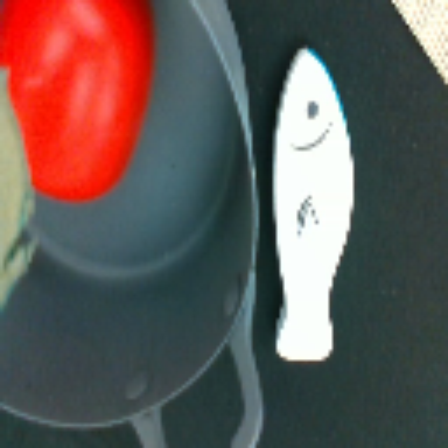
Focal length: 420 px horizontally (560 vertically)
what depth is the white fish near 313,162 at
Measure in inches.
6.3 inches from the camera.
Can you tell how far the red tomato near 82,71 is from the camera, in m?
The depth is 0.149 metres.
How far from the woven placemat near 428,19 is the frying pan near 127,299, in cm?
The distance is about 14.4 centimetres.
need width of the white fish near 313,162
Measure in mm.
roughly 30 millimetres
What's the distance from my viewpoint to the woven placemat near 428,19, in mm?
157 millimetres or so.
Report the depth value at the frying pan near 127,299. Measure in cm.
It's 18.6 centimetres away.
